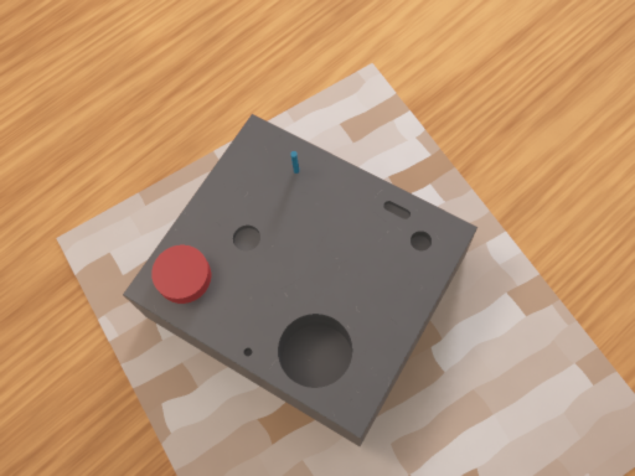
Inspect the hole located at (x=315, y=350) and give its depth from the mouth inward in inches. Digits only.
1.1
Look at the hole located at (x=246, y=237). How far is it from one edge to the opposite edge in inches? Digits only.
0.7
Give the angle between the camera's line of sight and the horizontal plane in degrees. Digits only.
68
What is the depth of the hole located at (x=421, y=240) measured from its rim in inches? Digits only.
0.3
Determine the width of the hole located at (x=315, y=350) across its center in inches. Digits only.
1.8
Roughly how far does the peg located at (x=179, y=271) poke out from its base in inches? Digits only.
0.4
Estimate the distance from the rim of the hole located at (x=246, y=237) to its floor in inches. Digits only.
0.2
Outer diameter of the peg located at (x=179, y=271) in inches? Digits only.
1.4
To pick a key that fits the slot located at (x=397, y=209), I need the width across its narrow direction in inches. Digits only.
0.3
